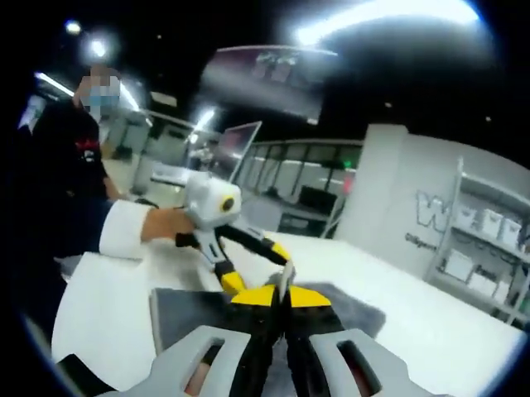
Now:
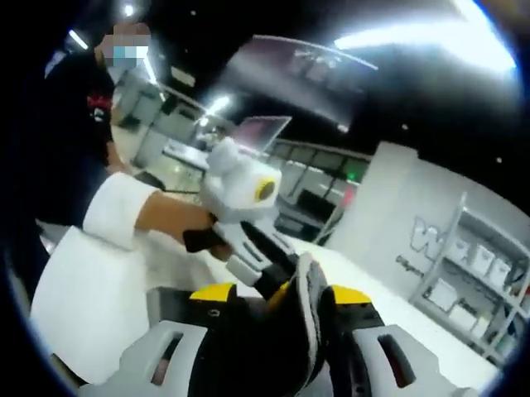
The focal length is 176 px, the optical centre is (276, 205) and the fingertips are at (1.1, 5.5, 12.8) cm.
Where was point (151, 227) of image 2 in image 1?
[153, 236]
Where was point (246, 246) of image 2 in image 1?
[211, 246]
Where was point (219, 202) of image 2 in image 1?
[197, 216]
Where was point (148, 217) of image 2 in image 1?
[149, 230]
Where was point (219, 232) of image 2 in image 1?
[196, 237]
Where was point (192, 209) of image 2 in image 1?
[182, 218]
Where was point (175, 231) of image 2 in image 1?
[171, 236]
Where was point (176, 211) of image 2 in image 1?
[170, 220]
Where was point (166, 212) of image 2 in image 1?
[161, 223]
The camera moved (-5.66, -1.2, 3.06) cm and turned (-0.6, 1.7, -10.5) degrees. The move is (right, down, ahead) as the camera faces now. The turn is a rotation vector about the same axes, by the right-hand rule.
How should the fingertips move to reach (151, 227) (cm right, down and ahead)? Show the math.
Match in image 1: (153, 236)
Lens distortion: too large to triangulate
Estimated depth ≈ 21.7 cm
Right of the camera ≈ -19.0 cm
Down from the camera ≈ 3.2 cm
From the fingertips = (right, down, depth) - fingertips = (-19.0, 3.2, 21.7) - (1.1, 5.5, 12.8) = (-20.1, -2.3, 8.9) cm
Would the fingertips close on that exact spot? no
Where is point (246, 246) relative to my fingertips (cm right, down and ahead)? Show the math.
Match in image 1: (211, 246)
Lens distortion: too large to triangulate
Estimated depth ≈ 18.1 cm
Right of the camera = (x - centre x) × depth / focal length = (246 - 276) × 18.1 / 176 = -3.1 cm
Down from the camera = (y - centre y) × depth / focal length = (246 - 205) × 18.1 / 176 = 4.2 cm
From the fingertips = (right, down, depth) - fingertips = (-3.1, 4.2, 18.1) - (1.1, 5.5, 12.8) = (-4.2, -1.3, 5.3) cm
Would the fingertips close on that exact spot? no
